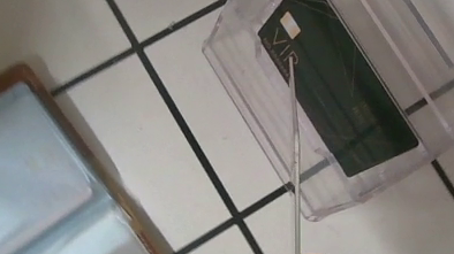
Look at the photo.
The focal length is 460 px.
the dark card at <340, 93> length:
3.3 in
